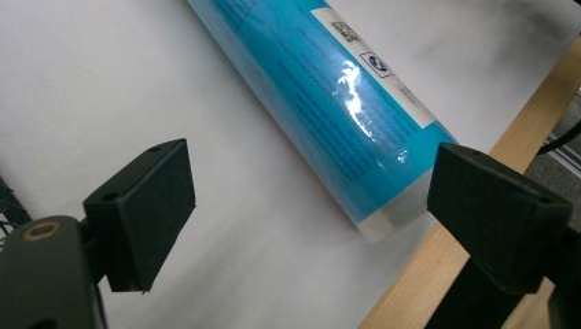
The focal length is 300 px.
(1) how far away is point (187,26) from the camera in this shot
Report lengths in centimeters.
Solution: about 19.8 centimeters
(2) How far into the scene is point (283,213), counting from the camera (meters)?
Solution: about 0.160 meters
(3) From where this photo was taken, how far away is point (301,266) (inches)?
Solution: about 5.9 inches
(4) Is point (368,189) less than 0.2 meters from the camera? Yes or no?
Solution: yes
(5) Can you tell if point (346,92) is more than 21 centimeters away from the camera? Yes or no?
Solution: no
